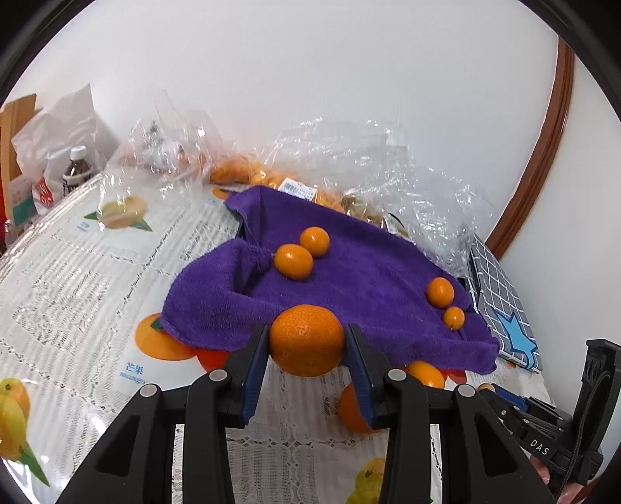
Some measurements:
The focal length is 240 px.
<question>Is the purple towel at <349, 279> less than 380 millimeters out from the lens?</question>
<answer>Yes.</answer>
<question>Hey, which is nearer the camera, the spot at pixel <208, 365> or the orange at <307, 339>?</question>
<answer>The orange at <307, 339>.</answer>
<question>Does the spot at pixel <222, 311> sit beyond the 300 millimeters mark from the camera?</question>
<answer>No.</answer>
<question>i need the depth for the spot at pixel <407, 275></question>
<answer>345 millimeters.</answer>
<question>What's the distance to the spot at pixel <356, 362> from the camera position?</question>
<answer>86 millimeters.</answer>
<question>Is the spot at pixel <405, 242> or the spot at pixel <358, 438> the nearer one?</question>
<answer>The spot at pixel <358, 438>.</answer>
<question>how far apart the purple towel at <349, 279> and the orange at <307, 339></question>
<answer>173 millimeters.</answer>
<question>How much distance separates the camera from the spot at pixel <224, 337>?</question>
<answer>144 millimeters.</answer>
